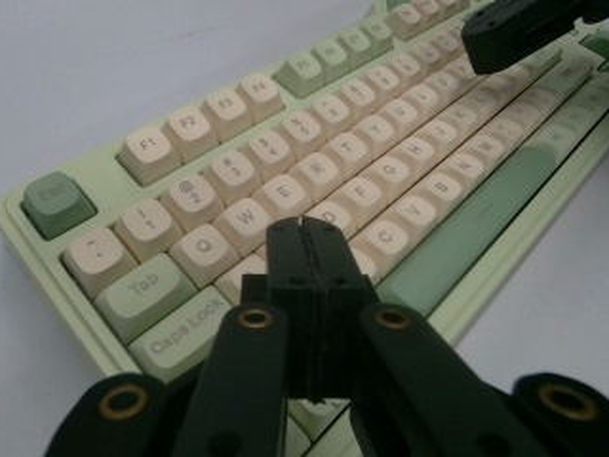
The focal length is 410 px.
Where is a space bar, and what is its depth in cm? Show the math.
Location: (423, 278)
Edges: (453, 213), (487, 246)
Apparent span = √((487 - 453)² + (246 - 213)²) = 47 px
Real span ≈ 1.7 cm
Distance = focal length × real span / apparent span = 410 × 1.7 / 47 = 14.8 cm
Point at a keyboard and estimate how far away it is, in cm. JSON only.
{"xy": [436, 157], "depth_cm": 18.1}
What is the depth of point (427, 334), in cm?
6.5
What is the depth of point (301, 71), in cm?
19.0
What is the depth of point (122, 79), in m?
0.237
